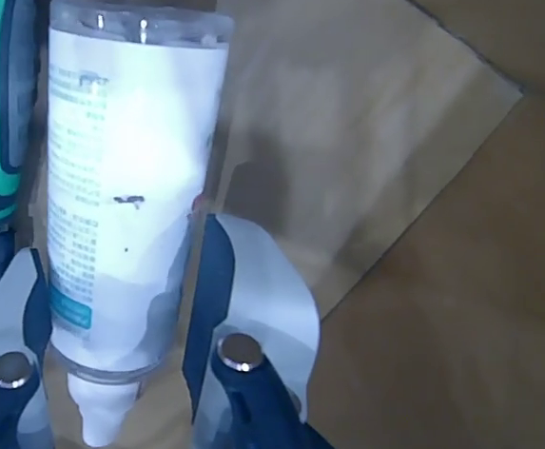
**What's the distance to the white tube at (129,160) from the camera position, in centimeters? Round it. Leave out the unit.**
9

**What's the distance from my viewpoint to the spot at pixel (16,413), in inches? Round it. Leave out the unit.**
3

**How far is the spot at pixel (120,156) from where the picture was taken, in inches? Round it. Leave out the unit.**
4

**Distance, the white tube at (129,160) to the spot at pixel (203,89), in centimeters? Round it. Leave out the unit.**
2

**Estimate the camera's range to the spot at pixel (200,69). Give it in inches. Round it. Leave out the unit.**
4

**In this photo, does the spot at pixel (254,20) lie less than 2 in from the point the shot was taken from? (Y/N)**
N.

